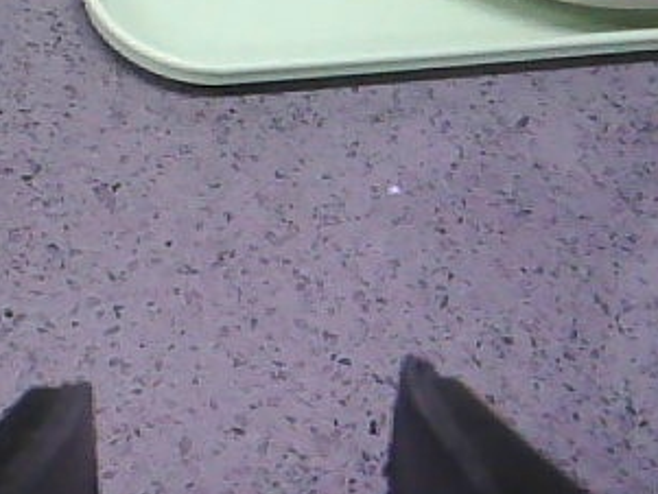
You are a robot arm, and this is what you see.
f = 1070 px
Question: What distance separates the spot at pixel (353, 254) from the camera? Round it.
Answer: roughly 11 inches

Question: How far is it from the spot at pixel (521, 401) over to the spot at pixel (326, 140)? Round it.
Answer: roughly 3 inches

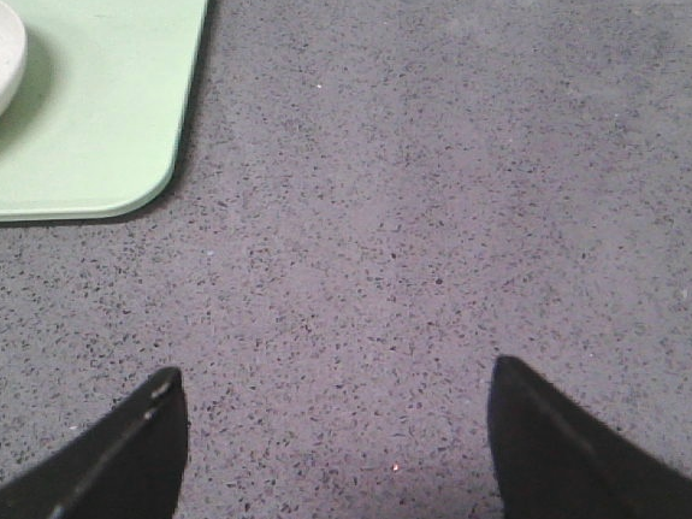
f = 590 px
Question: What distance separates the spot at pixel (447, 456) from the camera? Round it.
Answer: roughly 9 inches

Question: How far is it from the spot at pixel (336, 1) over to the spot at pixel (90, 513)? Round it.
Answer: roughly 17 inches

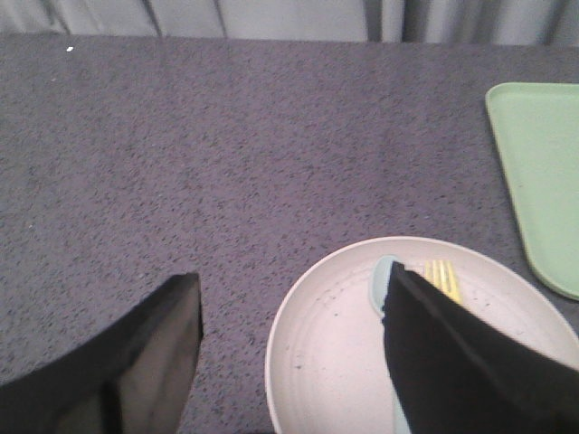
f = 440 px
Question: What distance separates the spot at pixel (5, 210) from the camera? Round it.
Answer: roughly 16 inches

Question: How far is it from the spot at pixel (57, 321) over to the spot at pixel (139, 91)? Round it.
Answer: roughly 12 inches

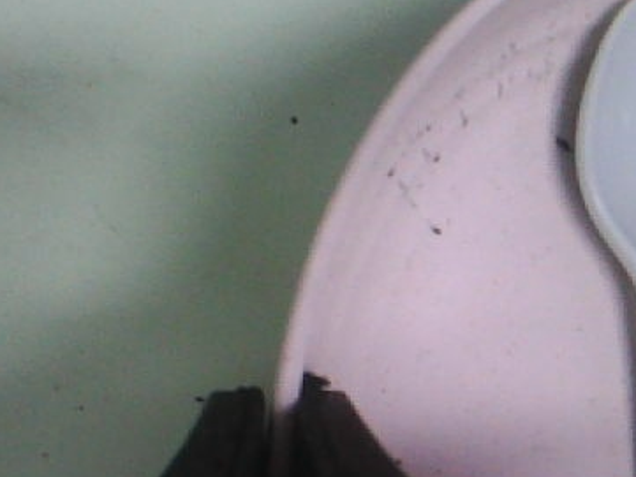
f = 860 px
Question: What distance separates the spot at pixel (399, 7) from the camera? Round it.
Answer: roughly 9 inches

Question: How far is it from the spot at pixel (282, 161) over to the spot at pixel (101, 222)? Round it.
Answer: roughly 2 inches

